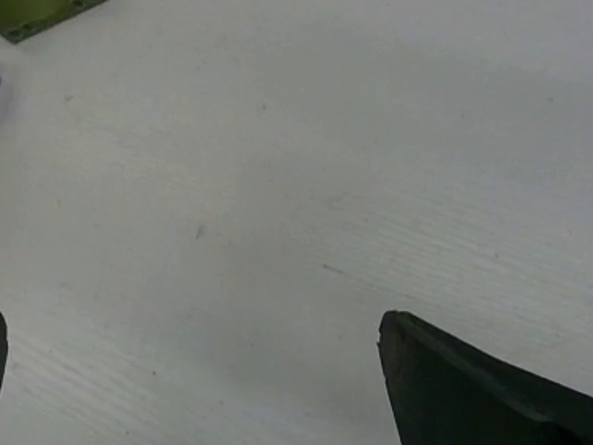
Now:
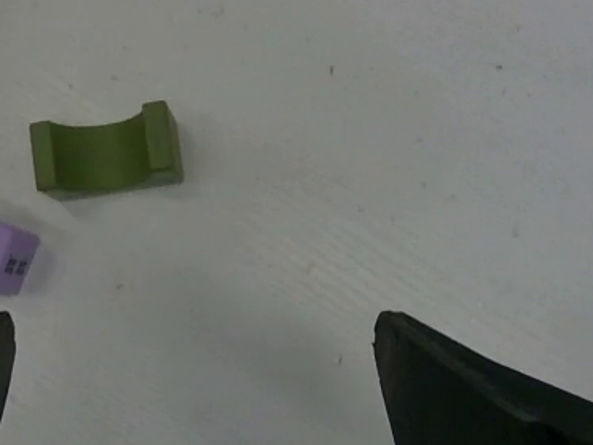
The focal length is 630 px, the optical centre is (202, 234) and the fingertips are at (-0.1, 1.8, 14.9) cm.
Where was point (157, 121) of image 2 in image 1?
out of view
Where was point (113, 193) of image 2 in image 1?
[53, 25]
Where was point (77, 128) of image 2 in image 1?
out of view
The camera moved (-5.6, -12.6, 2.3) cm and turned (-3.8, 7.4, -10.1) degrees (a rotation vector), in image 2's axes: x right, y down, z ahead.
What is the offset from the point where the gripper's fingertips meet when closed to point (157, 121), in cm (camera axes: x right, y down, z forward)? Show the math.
Same point in image 1: out of view, so can't triangulate
Depth by eye: about 25.7 cm
Right of the camera = (x - centre x) * depth / focal length = (157 - 202) * 25.7 / 630 = -1.8 cm
Down from the camera = (y - centre y) * depth / focal length = (121 - 234) * 25.7 / 630 = -4.6 cm
From the fingertips = (right, down, depth) - fingertips = (-1.8, -4.6, 25.7) - (-0.1, 1.8, 14.9) = (-1.7, -6.4, 10.8) cm
If I closed now, would that point be between the fingertips? no
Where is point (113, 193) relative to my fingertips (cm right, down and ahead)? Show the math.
Same point in image 1: (53, 25)
Lens distortion: small
With the camera's turn undone = (53, 25) rotated by (3.8, -7.4, 10.1) degrees = (5, -63)
Disparity in y = -63 - 193 = -256 px
Pixels from centre = -63 - 234 = -297 px
Depth = (focal length * move down - pixels from centre * move ahead) / disparity = (630 * (-12.6) - (-297) * 2.3) / (-256) = (-7938 - (-683.1)) / (-256) = -7254.9 / (-256) = 28.3 cm
Right of the camera = (x - centre x) * depth / focal length = (113 - 202) * 28.3 / 630 = -4.0 cm
Down from the camera = (y - centre y) * depth / focal length = (193 - 234) * 28.3 / 630 = -1.8 cm
From the fingertips = (right, down, depth) - fingertips = (-4.0, -1.8, 28.3) - (-0.1, 1.8, 14.9) = (-3.9, -3.6, 13.4) cm
If I closed now, would that point be between the fingertips? no
